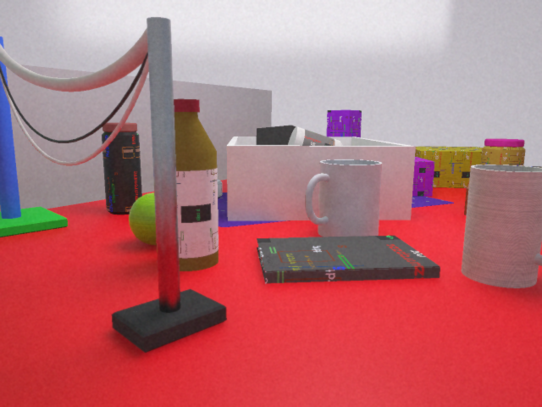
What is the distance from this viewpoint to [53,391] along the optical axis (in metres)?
0.261

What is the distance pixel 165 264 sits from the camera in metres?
0.327

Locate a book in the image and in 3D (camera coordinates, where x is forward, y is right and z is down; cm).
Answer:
(341,259), at (47.1, 7.6, 6.1)

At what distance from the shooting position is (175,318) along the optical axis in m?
0.325

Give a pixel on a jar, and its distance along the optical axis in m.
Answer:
(122, 168), 0.725 m

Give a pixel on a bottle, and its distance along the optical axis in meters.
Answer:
(195, 189), 0.455 meters

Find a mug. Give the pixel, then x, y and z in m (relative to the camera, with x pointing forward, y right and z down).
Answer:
[346,197], at (0.580, 0.101, -0.007)

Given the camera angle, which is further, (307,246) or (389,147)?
(389,147)

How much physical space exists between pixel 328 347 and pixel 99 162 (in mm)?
898

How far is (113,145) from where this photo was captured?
0.716 meters

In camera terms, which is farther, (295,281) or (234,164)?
(234,164)

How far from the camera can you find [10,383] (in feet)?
0.881

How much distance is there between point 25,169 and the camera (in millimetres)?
919

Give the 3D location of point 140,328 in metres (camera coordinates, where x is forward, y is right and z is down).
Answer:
(0.308, -0.092, 0.088)

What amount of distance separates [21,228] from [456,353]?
57.3 cm

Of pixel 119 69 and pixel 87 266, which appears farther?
pixel 87 266

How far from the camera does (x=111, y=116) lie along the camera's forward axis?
372 millimetres

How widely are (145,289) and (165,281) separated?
0.101 m

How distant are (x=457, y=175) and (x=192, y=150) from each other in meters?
0.811

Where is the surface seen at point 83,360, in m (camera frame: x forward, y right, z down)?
(0.295, -0.126, 0.106)

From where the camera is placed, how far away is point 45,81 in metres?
0.461
